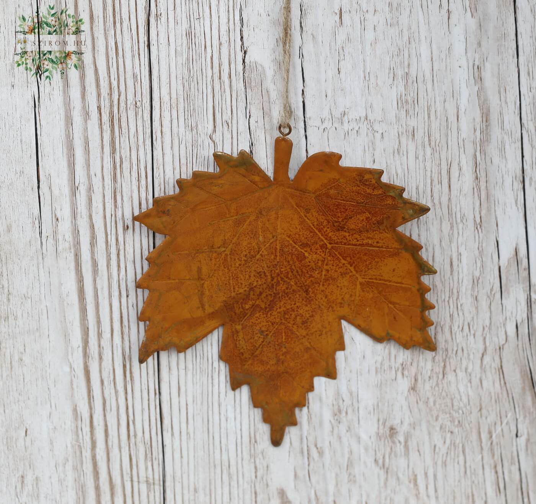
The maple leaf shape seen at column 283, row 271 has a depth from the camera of 14.7 inches.
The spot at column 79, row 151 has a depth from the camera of 15.2 inches.
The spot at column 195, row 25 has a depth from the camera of 15.2 inches.
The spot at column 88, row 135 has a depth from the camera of 15.2 inches.
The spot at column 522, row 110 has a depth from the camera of 15.3 inches.
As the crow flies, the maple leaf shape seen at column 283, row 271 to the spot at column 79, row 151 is 5.2 inches.
